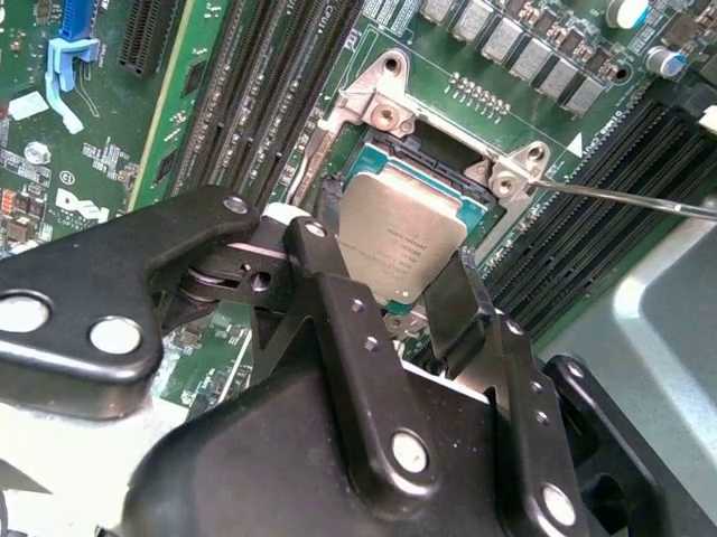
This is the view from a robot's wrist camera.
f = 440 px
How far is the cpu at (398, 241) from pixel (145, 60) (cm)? 9.2
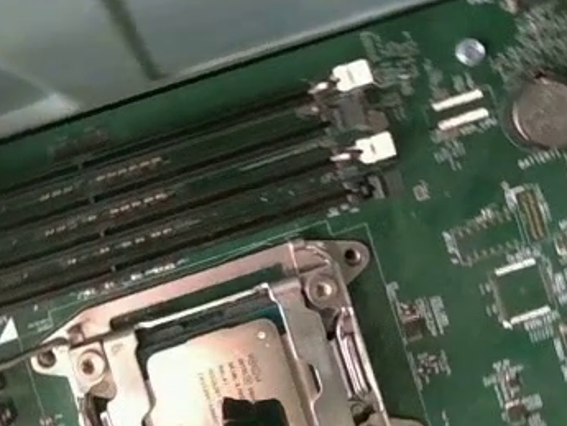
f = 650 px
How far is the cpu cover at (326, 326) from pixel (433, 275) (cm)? 3.6
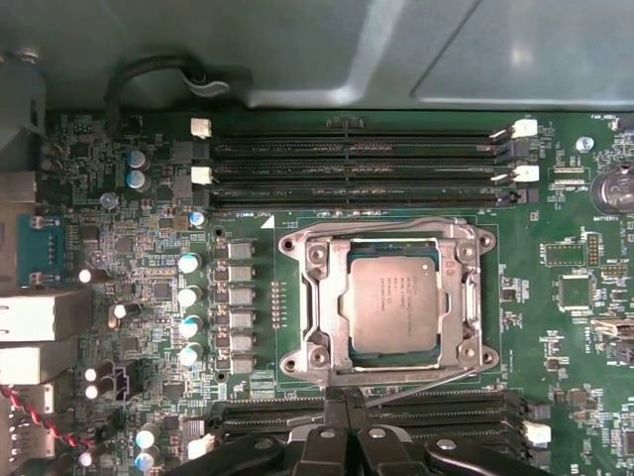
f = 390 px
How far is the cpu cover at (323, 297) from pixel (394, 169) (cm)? 6.9
